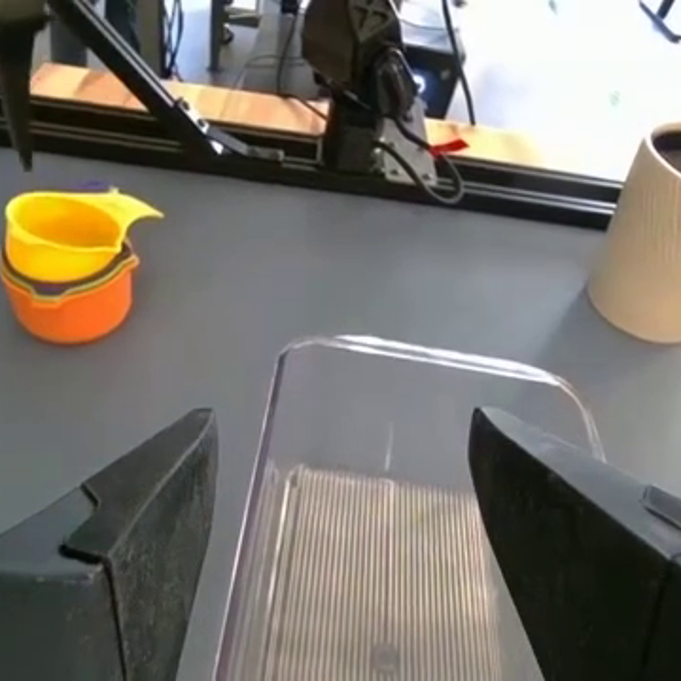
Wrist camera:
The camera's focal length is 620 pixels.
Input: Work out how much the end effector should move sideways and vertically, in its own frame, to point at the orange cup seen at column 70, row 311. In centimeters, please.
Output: Move 15.7cm left and 6.5cm down.
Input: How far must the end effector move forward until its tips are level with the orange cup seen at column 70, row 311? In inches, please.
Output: Close to 11.1in.
